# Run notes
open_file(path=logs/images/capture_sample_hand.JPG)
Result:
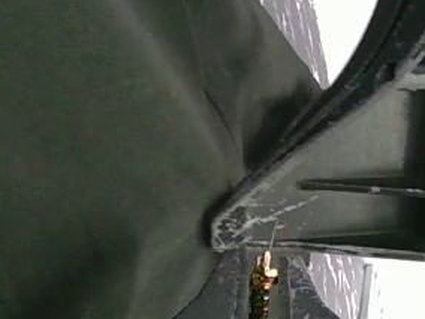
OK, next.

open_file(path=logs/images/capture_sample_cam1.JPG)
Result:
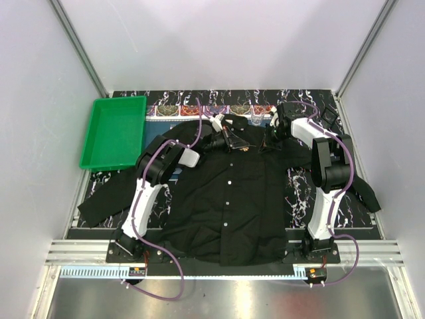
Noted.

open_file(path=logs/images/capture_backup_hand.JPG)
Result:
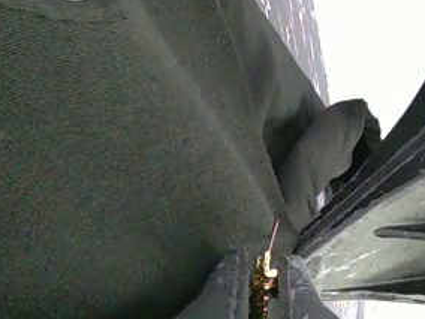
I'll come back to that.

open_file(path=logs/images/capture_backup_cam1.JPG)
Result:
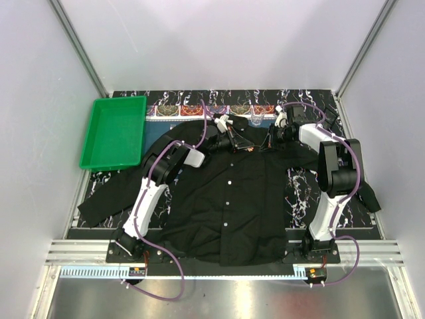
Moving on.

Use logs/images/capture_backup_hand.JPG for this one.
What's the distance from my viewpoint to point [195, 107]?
Approximately 154 mm.
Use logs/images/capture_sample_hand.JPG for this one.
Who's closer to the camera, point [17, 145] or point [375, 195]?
Point [17, 145].
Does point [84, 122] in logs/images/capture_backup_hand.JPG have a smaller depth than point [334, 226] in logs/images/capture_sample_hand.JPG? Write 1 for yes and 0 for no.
1
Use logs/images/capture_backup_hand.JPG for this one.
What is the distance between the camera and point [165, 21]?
Approximately 167 mm.
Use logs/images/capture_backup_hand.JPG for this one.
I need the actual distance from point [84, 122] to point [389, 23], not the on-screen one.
Approximately 504 mm.
